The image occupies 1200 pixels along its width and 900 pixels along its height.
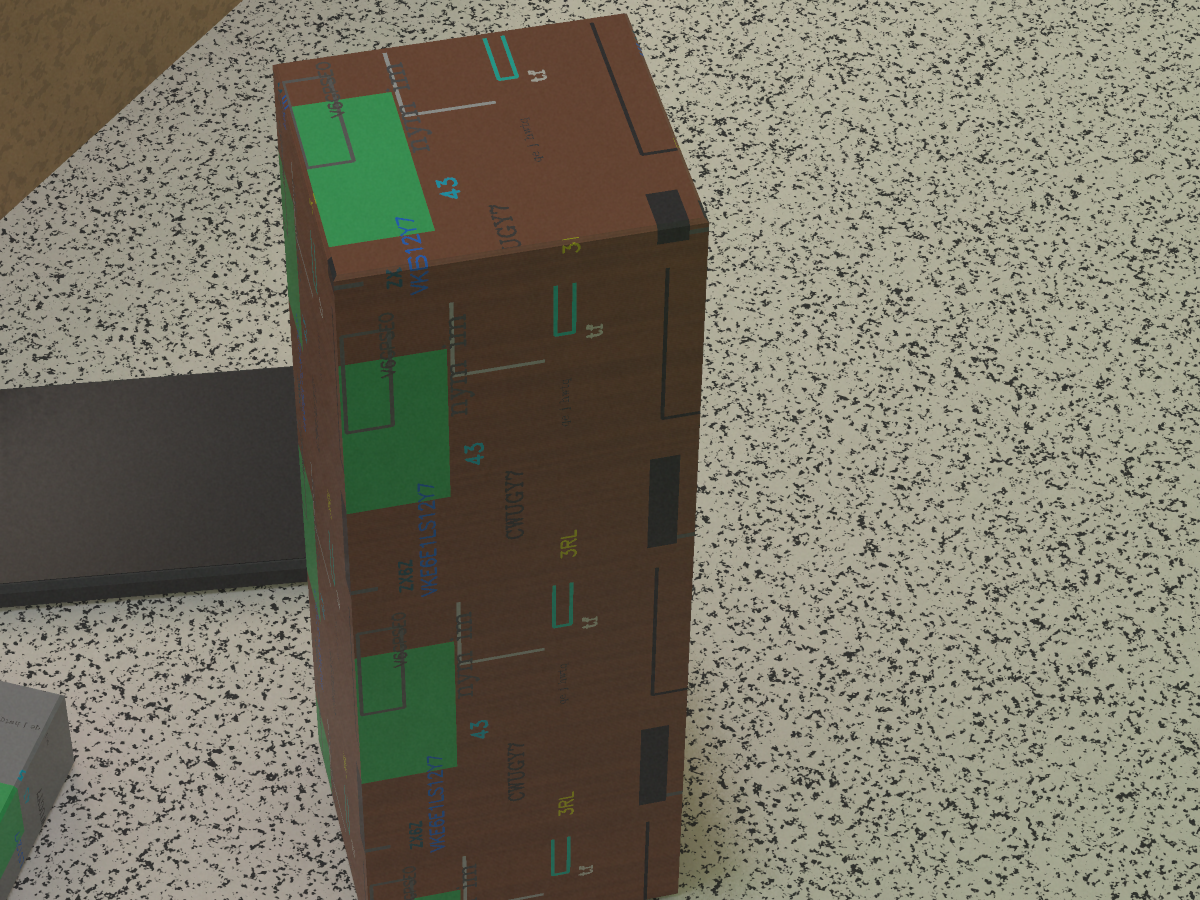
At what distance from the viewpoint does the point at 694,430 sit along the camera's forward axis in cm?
71.7

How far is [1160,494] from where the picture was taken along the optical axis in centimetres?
91.8

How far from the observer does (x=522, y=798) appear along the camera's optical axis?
788 millimetres

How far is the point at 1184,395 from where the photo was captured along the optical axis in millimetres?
943

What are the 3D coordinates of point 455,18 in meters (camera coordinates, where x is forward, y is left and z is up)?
(1.048, 0.042, 0.126)

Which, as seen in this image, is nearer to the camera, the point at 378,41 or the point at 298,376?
the point at 298,376

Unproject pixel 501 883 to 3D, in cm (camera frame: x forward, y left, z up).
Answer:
(80.8, 2.2, -9.8)

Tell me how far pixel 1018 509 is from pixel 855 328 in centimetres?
7.6

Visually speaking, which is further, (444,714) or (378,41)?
(378,41)

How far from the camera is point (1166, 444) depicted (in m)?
0.931

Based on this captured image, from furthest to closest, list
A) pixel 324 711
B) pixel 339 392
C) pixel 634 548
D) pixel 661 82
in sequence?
1. pixel 661 82
2. pixel 324 711
3. pixel 634 548
4. pixel 339 392

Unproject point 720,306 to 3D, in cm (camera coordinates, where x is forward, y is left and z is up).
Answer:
(96.4, -3.2, 3.9)

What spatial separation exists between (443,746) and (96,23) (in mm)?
303

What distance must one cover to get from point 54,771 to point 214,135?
238 mm

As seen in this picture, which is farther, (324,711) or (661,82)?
(661,82)

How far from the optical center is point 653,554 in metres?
0.741

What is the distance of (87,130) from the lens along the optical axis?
3.299 feet

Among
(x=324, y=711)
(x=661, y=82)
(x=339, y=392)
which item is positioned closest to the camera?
(x=339, y=392)

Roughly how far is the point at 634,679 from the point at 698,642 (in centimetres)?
11.5

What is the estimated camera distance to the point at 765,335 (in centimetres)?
95.7

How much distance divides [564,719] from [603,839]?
1.79 inches

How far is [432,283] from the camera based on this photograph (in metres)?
0.671

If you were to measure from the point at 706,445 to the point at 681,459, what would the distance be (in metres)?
0.206
